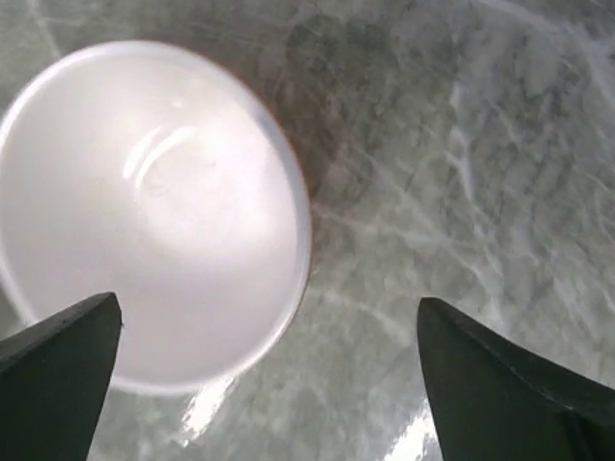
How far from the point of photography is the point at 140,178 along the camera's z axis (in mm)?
223

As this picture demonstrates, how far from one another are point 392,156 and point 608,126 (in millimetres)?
74

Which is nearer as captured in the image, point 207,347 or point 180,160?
point 207,347

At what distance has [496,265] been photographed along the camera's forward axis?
21.3 centimetres

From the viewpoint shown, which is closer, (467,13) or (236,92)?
(236,92)

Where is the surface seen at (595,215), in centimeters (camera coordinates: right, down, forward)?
(10.3, -0.5, 20.2)

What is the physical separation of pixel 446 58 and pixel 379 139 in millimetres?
37

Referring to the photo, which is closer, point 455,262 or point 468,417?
point 468,417

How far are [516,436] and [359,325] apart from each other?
0.143 m

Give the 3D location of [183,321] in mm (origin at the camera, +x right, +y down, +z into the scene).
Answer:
(-47, 34, 207)

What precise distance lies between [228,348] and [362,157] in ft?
0.287

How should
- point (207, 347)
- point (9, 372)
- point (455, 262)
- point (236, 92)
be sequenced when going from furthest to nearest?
1. point (455, 262)
2. point (207, 347)
3. point (236, 92)
4. point (9, 372)

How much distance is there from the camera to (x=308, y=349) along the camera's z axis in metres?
0.237

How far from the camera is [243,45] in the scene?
215 millimetres

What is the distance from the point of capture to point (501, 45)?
197 mm

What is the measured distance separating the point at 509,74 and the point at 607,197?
0.055 metres

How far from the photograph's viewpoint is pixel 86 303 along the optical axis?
13.4 centimetres

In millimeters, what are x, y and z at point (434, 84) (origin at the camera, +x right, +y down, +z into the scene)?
(46, -53, 204)

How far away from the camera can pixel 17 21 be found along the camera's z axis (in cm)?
23.4

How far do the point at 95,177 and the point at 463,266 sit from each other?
0.477 feet

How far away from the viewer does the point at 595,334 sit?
210 millimetres

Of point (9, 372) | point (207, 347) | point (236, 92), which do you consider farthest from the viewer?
point (207, 347)

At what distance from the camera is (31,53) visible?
235 mm
